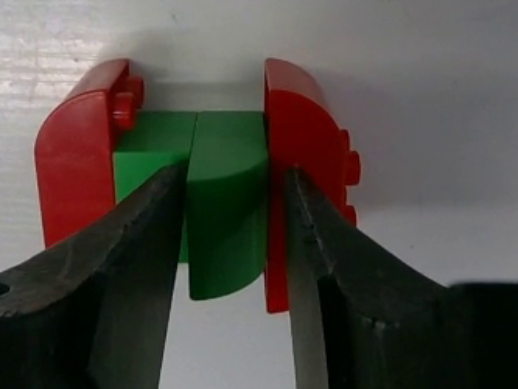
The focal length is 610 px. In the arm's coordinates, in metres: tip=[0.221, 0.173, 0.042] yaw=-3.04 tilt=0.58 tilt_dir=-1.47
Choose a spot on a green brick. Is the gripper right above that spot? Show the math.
Green brick: at (229, 157)
Where the gripper would land: (231, 183)
Error right in the picture ~ 0.000 m
Error up in the picture ~ 0.006 m
Picture right, in the arm's axes = (cos(yaw), sin(yaw)) = (cos(-3.04), sin(-3.04)) = (-0.995, -0.101)
Picture up, in the arm's axes = (-sin(yaw), cos(yaw)) = (0.101, -0.995)
Move = error right * picture right + error up * picture up = 0.000 * (-0.995, -0.101) + 0.006 * (0.101, -0.995) = (0.001, -0.006) m
Target = tip + move = (0.221, 0.173) + (0.001, -0.006) = (0.222, 0.167) m
Distance to move = sqrt(0.001**2 + (-0.006)**2) = 0.006 m
Lined up (within 0.02 m)? 0.006 < 0.02, so yes
